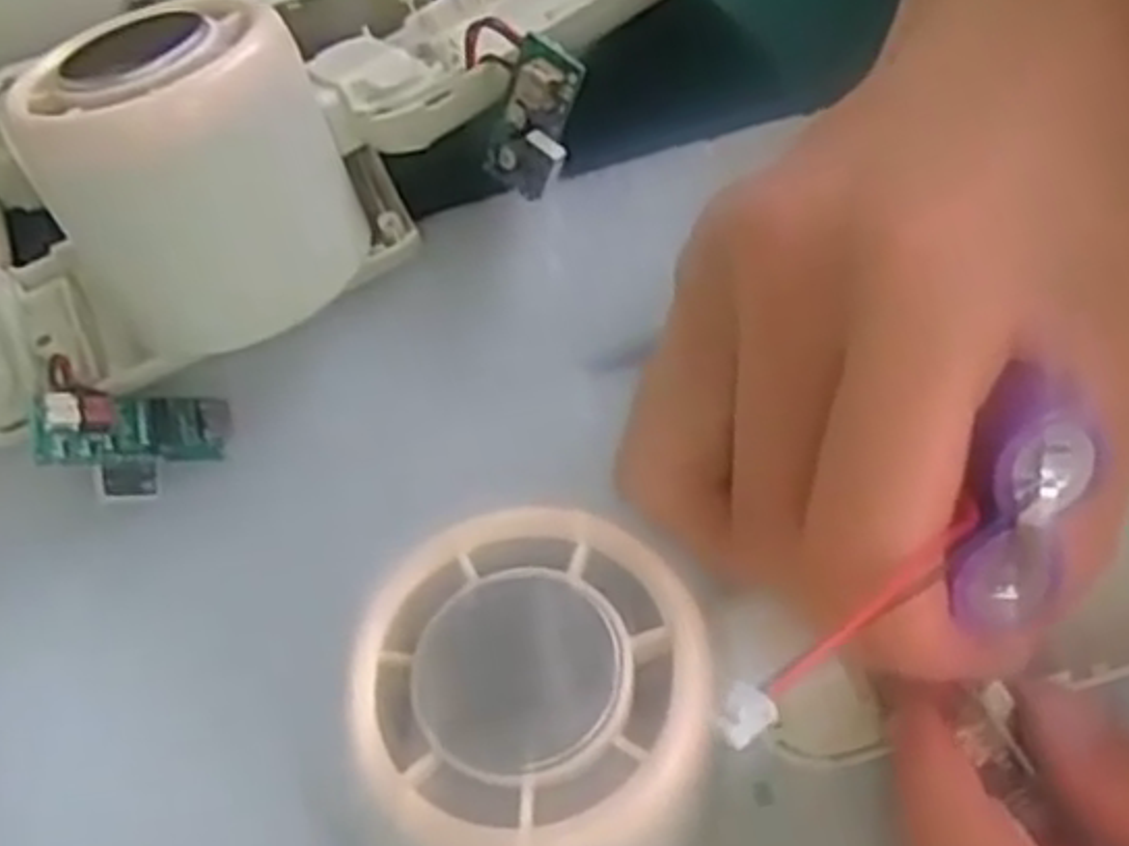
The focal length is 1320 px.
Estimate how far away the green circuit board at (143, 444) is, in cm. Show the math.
Edge pixels: (32, 441), (225, 453)
True size: about 4.0 cm
Size in pixels = sqrt((225 - 32)^2 + (453 - 441)^2) = 193 px
Depth = focal length * true size / size in pixels = 1320 * 4.0 / 193 = 27.4 cm
